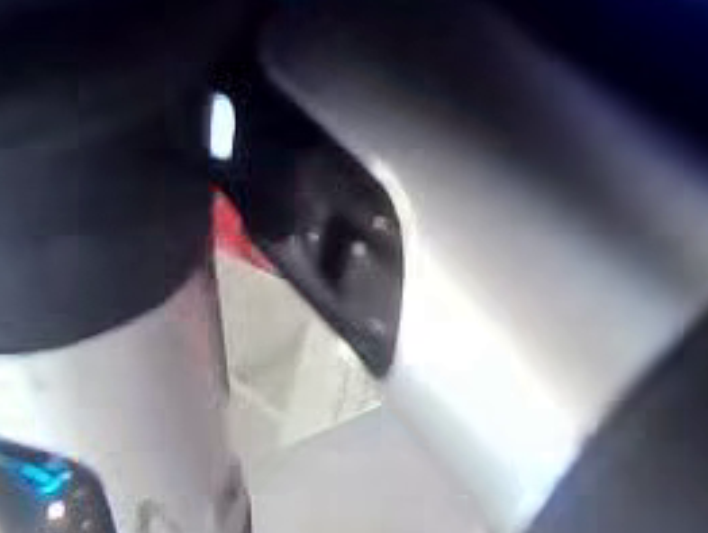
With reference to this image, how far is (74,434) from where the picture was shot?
7.6cm

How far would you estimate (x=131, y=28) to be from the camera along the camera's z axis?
5.7cm

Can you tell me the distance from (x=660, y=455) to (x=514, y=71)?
0.109ft

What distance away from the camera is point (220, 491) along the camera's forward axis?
89mm

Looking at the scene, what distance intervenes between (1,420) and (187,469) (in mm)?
19

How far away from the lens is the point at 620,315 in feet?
0.15

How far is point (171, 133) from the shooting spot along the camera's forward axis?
0.200ft

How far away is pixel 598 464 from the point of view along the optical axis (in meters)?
0.06

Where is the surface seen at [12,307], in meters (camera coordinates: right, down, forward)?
(-0.027, 0.003, 0.063)

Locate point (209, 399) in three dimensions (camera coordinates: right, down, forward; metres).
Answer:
(-0.015, 0.013, 0.083)

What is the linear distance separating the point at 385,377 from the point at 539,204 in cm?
1.9

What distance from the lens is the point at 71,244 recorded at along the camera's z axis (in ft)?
0.20

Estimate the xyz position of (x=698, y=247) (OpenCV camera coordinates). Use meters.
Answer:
(0.018, -0.001, 0.043)

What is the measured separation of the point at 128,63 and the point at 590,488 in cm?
4.4

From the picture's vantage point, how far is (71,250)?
2.39 inches

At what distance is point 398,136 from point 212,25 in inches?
0.75

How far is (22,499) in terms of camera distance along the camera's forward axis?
81 mm
